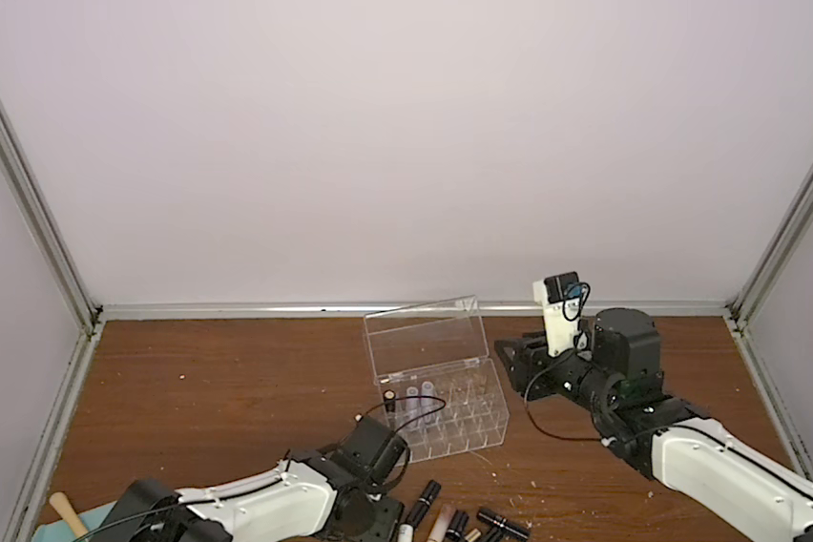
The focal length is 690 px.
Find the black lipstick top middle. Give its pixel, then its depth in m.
(431, 490), 0.987 m
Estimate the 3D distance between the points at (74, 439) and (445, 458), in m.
0.582
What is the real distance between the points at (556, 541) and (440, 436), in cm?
22.7
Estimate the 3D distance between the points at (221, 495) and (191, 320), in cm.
72.9
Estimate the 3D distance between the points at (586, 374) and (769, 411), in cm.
55.5
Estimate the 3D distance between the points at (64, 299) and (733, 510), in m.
1.090
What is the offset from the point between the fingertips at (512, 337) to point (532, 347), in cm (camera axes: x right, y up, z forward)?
0.2, -1.7, -10.4
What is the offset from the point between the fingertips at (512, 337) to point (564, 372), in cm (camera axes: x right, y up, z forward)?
3.5, -4.6, -11.6
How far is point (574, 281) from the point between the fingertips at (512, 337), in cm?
13.9
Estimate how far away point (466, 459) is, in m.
1.040
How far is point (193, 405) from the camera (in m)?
1.114
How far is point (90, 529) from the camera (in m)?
0.968
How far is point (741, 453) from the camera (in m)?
0.588
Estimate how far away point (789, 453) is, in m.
1.075
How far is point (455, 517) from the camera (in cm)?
96.2
